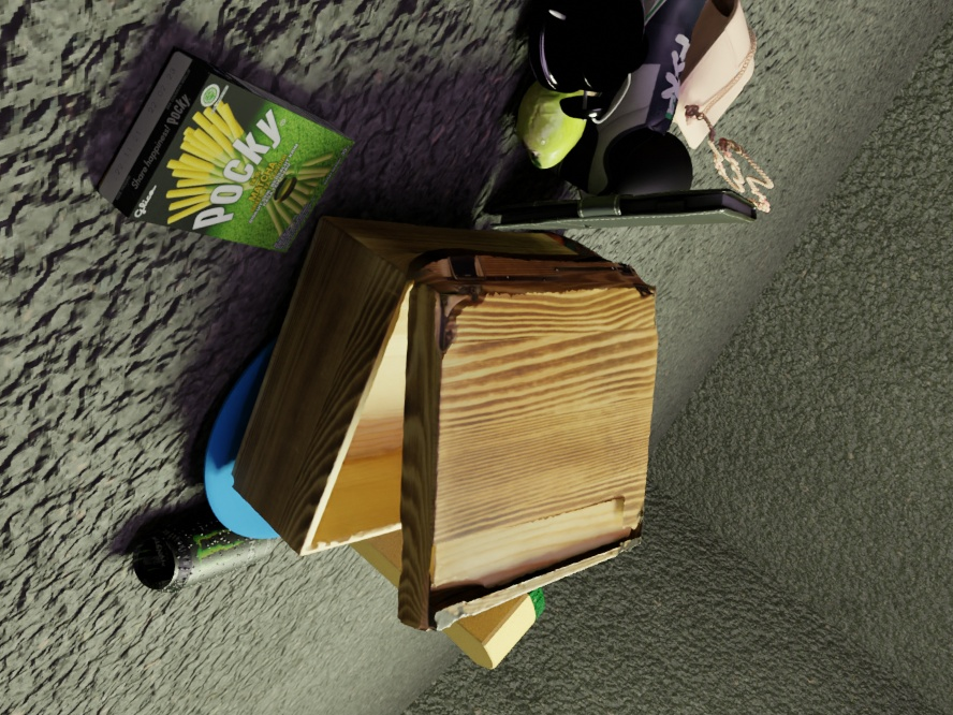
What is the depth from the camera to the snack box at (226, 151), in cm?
53.5
